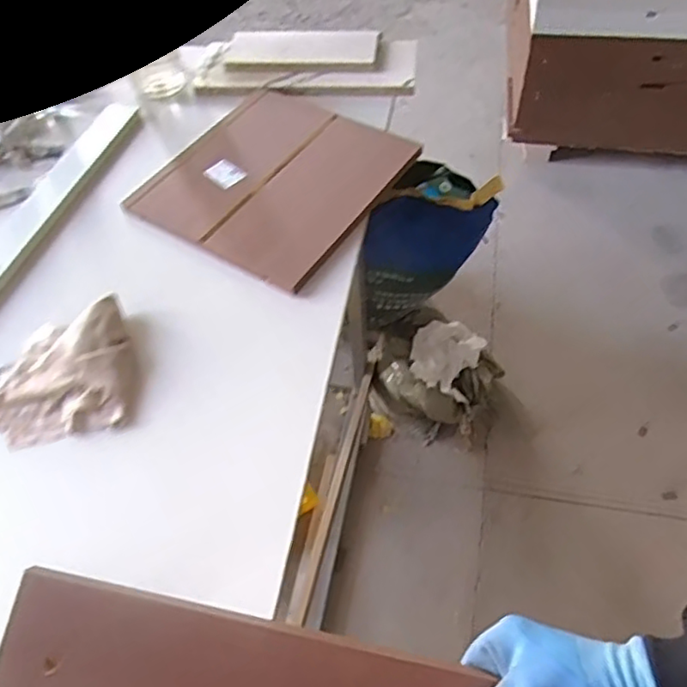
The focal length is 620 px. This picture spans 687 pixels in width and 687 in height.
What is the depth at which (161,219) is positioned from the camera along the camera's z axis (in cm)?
97.9

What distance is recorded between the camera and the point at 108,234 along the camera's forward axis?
0.969 meters

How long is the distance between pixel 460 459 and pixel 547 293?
686 mm

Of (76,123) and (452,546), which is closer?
(76,123)

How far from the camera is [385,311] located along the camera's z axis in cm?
141.8

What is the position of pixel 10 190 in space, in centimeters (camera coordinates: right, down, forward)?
(-56.3, -25.9, 104.4)

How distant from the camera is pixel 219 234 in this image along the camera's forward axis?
0.920 metres

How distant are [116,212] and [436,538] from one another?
38.89 inches

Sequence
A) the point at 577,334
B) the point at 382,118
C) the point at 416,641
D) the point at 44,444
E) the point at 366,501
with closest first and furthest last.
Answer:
the point at 44,444
the point at 382,118
the point at 416,641
the point at 366,501
the point at 577,334

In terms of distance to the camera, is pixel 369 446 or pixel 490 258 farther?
pixel 490 258

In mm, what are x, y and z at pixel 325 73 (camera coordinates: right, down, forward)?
(-35, -506, 1156)

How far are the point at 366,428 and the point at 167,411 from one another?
2.890 feet

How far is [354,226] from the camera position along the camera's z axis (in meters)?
0.916

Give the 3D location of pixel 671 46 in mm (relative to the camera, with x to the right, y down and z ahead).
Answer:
(1014, -915, 1906)

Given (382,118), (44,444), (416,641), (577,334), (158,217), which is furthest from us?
(577,334)

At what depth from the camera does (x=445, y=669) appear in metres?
0.409

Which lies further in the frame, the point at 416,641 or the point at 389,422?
the point at 389,422

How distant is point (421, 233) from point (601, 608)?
0.890 m

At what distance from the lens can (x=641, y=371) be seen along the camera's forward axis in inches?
71.77

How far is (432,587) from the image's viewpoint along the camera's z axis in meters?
1.375

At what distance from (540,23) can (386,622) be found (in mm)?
1789

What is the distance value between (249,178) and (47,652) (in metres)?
0.766

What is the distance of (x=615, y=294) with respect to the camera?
1.870 meters
